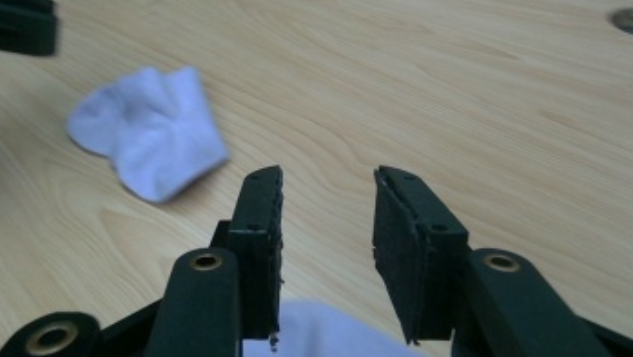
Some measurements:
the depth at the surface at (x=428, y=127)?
approx. 26.1 cm
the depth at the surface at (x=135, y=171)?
approx. 23.4 cm
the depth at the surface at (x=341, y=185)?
approx. 23.2 cm
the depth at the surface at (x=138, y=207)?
approx. 22.6 cm
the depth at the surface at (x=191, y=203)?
approx. 22.6 cm
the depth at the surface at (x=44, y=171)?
approx. 24.9 cm
